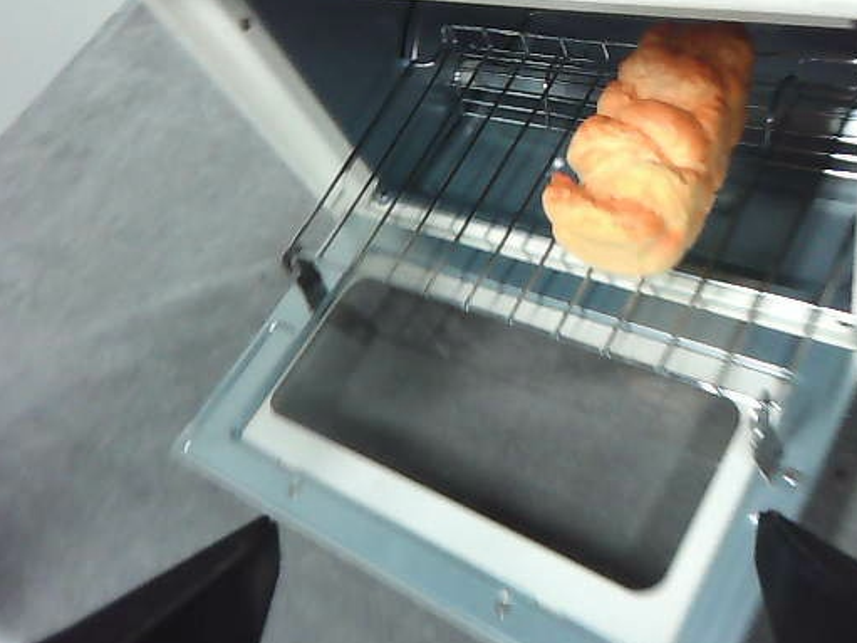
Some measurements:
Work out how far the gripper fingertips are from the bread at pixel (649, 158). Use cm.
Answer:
18.8 cm.
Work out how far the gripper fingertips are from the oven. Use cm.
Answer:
24.5 cm.
